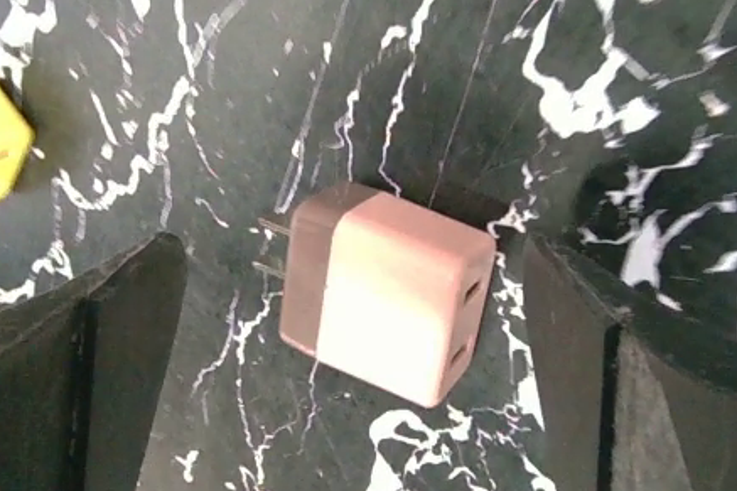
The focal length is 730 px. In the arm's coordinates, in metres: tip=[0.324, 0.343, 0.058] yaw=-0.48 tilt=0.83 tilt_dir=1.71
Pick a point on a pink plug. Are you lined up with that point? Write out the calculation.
Pink plug: pixel (388, 264)
Where the gripper would land if lowered straight down: (405, 219)
Gap right in the picture ≈ -0.001 m
Gap up in the picture ≈ -0.009 m
Picture right, in the arm's axes = (cos(yaw), sin(yaw)) = (cos(-0.48), sin(-0.48)) = (0.887, -0.462)
Picture up, in the arm's axes = (-sin(yaw), cos(yaw)) = (0.462, 0.887)
Move = gap right * picture right + gap up * picture up = -0.001 * (0.887, -0.462) + (-0.009) * (0.462, 0.887) = (-0.005, -0.008) m
Target = tip + move = (0.324, 0.343) + (-0.005, -0.008) = (0.319, 0.335) m
Distance to move = sqrt((-0.005)^2 + (-0.008)^2) = 0.009 m
Lined up (within 0.02 m)? 0.009 < 0.02, so yes
